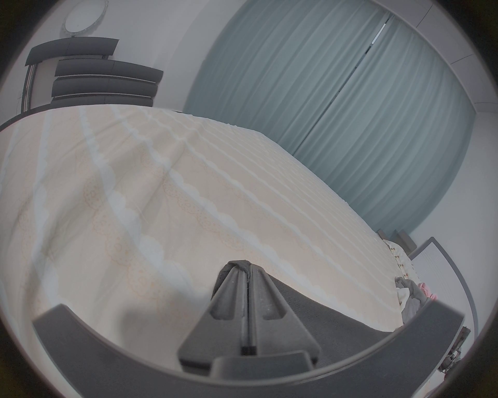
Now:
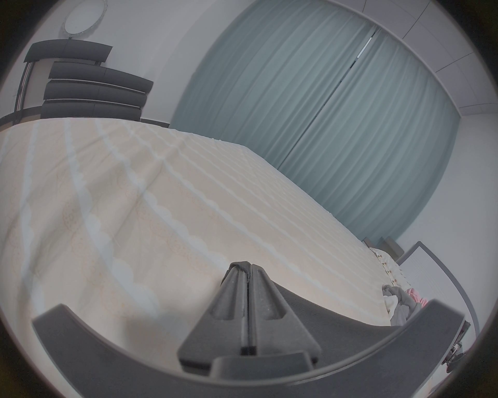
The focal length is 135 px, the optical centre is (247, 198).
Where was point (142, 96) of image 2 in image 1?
[152, 86]
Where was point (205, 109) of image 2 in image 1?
[218, 96]
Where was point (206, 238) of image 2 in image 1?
[235, 216]
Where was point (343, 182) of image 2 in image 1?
[359, 170]
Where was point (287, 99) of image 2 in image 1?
[302, 84]
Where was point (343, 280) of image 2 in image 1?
[361, 267]
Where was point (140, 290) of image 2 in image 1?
[171, 267]
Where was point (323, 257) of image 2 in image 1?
[342, 242]
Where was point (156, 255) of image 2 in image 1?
[187, 231]
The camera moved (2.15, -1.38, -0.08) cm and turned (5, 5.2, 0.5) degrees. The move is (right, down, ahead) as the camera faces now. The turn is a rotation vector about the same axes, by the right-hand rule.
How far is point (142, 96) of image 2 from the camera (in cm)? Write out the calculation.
Match in image 1: (152, 86)
Lens distortion: too large to triangulate
Depth ≈ 107.3 cm
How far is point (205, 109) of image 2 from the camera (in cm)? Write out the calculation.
Match in image 1: (218, 96)
Lens distortion: too large to triangulate
Depth ≈ 146.7 cm
